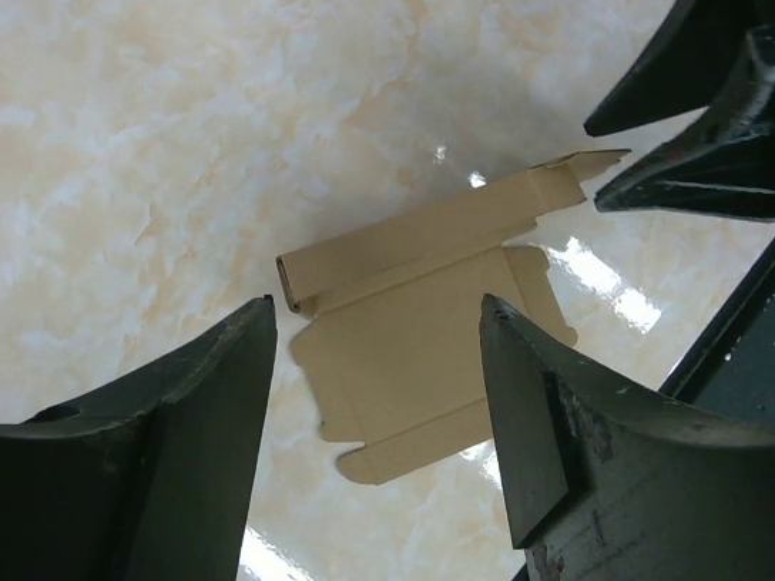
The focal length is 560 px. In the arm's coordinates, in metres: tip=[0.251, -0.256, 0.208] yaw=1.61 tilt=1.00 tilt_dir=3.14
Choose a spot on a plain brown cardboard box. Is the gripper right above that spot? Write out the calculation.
Plain brown cardboard box: pixel (395, 288)
Spot straight below the gripper: (359, 312)
Offset right in the picture ~ 0.023 m
Offset up in the picture ~ 0.015 m
Picture right, in the arm's axes = (cos(yaw), sin(yaw)) = (cos(1.61), sin(1.61)) = (-0.039, 0.999)
Picture up, in the arm's axes = (-sin(yaw), cos(yaw)) = (-0.999, -0.039)
Move = offset right * picture right + offset up * picture up = 0.023 * (-0.039, 0.999) + 0.015 * (-0.999, -0.039) = (-0.016, 0.022) m
Goal = tip + move = (0.251, -0.256) + (-0.016, 0.022) = (0.235, -0.234) m
Distance to move = sqrt((-0.016)**2 + 0.022**2) = 0.027 m
Lined up (within 0.02 m)? 0.027 >= 0.02, so no
